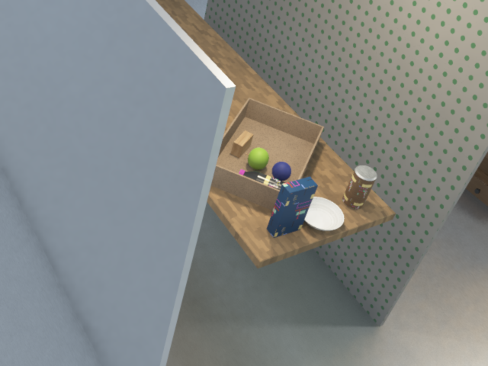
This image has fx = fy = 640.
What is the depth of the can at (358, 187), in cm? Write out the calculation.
Physical size ≈ 12.9 cm
Edge pixels: (350, 206), (368, 167)
Size in pixels = √((368 - 350)² + (206 - 167)²) = 43 px
Depth = focal length × physical size / size in pixels = 640 × 12.9 / 43 = 192.0 cm
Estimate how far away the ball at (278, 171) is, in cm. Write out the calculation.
Physical size ≈ 5.4 cm
Edge pixels: (271, 171), (290, 171)
Size in pixels = 290 - 271 = 19 px
Depth = focal length × physical size / size in pixels = 640 × 5.4 / 19 = 181.9 cm
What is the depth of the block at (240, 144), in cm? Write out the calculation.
Physical size ≈ 8.9 cm
Edge pixels: (232, 154), (251, 133)
Size in pixels = √((251 - 232)² + (154 - 133)²) = 28 px
Depth = focal length × physical size / size in pixels = 640 × 8.9 / 28 = 203.4 cm
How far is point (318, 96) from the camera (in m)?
2.523
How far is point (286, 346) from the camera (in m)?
2.364
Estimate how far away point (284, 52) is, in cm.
263.9
